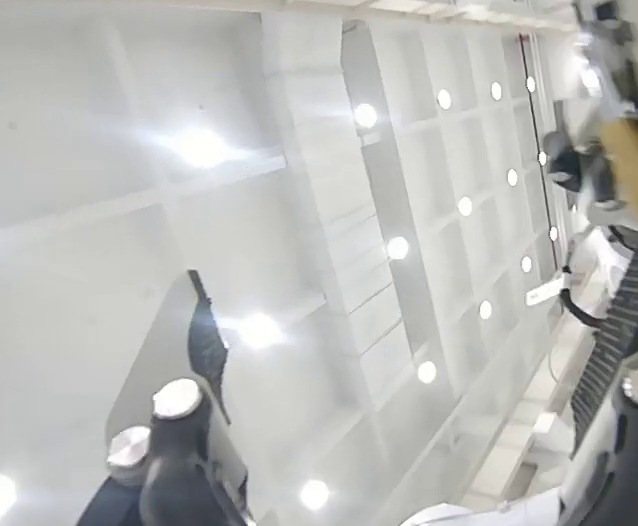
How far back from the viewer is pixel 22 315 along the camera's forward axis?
2888 mm

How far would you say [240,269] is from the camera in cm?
380.4

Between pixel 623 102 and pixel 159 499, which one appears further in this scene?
pixel 623 102

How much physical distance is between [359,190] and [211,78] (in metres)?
1.56

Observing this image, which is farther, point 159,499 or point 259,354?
point 259,354

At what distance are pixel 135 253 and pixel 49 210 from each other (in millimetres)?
565

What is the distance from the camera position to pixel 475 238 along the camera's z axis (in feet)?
19.24

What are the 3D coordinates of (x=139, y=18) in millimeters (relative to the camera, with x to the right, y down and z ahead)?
(-1203, -1657, 3353)

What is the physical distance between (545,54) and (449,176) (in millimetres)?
2968

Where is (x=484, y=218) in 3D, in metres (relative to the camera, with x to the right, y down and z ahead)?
(2.175, -0.567, 6.009)

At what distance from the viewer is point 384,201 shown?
489.5cm

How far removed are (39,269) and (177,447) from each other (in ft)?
10.71

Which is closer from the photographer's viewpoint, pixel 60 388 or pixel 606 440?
pixel 606 440

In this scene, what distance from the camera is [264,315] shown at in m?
3.90

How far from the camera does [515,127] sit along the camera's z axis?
260.25 inches

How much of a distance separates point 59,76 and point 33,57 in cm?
16.4

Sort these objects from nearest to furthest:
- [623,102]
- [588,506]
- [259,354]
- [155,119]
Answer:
[588,506] → [623,102] → [155,119] → [259,354]

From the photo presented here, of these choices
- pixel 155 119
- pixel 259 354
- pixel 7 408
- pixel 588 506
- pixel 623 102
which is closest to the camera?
pixel 588 506

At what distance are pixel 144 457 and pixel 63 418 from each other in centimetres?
338.5

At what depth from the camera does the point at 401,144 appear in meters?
4.91

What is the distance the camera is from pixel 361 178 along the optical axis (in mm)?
4426

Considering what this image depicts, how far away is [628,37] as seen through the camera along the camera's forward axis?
7.04 inches

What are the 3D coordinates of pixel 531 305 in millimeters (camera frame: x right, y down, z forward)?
(3133, 632, 6681)
